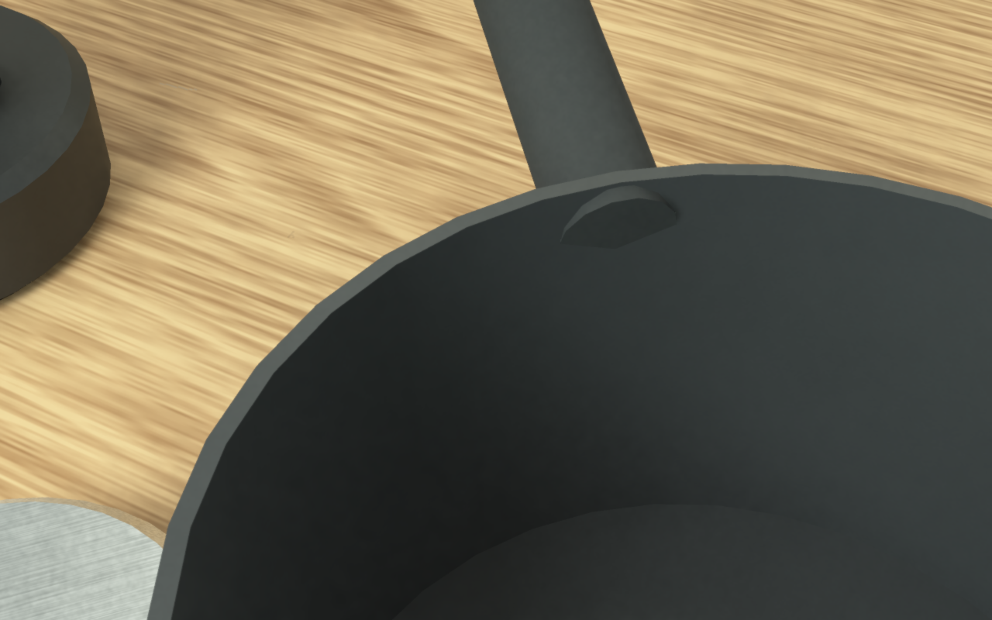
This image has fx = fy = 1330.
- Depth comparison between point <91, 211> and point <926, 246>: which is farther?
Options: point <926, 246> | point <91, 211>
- point <91, 211>
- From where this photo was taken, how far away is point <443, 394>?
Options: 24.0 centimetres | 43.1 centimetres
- 24.0 centimetres
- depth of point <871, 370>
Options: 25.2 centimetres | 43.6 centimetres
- 25.2 centimetres
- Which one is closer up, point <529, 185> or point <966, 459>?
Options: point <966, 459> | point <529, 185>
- point <966, 459>
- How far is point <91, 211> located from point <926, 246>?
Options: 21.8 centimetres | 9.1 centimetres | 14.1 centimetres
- 21.8 centimetres
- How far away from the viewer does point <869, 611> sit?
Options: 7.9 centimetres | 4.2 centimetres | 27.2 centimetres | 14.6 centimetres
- 27.2 centimetres
